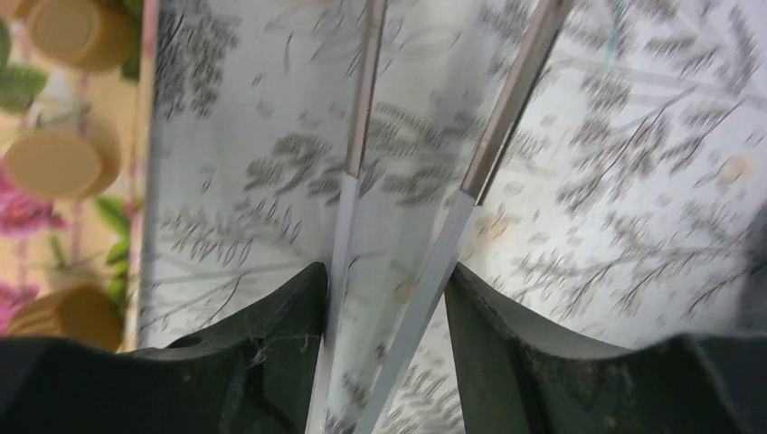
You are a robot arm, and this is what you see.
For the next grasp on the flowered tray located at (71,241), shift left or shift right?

left

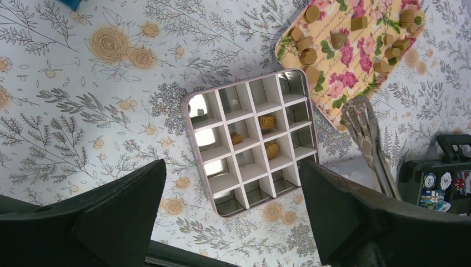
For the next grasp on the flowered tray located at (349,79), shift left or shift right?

right

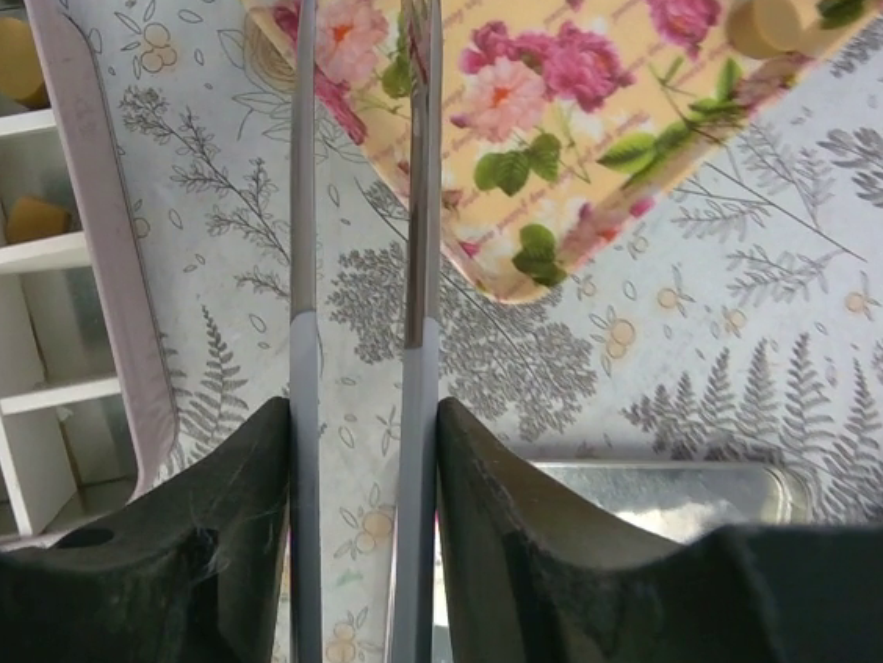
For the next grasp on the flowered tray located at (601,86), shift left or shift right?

right

